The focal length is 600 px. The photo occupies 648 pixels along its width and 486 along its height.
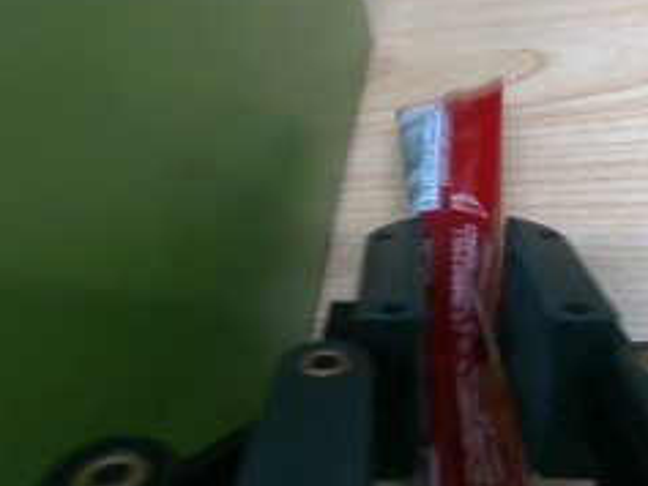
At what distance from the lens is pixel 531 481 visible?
0.278 feet

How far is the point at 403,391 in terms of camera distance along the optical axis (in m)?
0.074

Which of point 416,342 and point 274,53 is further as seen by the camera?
point 274,53

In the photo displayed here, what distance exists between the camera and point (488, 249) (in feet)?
0.308

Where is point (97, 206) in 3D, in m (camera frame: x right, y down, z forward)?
(-0.026, -0.004, 0.073)

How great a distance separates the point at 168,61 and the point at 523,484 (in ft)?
0.247

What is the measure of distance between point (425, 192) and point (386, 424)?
4.3cm

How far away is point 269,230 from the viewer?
0.112m

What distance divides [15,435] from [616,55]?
0.150m

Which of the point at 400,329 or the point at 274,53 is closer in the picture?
the point at 400,329

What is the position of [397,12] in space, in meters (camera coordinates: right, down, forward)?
(0.023, -0.070, 0.180)

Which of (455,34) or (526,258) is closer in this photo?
(526,258)

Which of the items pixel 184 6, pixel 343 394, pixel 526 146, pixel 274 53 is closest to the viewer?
pixel 343 394

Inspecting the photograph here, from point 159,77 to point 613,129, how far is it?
0.103m

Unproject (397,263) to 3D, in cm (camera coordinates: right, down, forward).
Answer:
(1.1, 0.3, 8.7)

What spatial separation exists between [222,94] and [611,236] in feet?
0.269

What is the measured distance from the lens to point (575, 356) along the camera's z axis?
6.9 centimetres

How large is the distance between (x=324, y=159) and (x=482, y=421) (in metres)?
0.075

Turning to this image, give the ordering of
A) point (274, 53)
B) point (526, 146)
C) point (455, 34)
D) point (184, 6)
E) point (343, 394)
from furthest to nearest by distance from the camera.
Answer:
point (455, 34), point (526, 146), point (274, 53), point (184, 6), point (343, 394)

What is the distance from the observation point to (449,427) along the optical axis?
0.079 metres

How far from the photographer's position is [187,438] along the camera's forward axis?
0.077 meters

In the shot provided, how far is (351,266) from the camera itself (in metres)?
0.131

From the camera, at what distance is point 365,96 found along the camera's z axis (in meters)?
0.163
